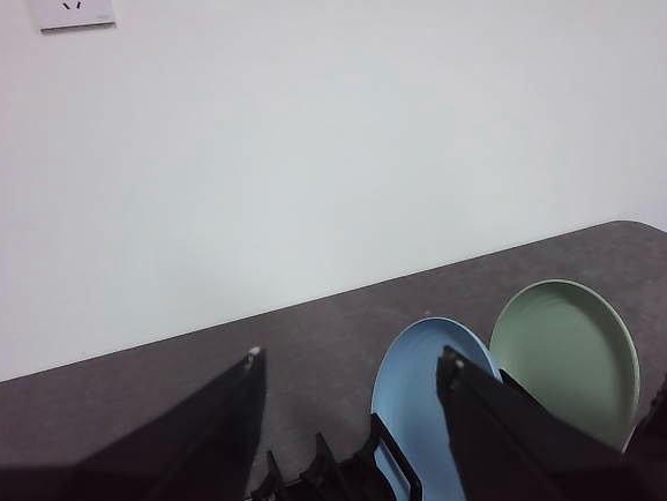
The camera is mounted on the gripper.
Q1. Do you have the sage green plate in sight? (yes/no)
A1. Yes

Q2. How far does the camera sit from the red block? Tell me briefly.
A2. I don't see any red block in this image.

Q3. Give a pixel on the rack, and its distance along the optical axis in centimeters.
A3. (x=345, y=490), 50.0 centimetres

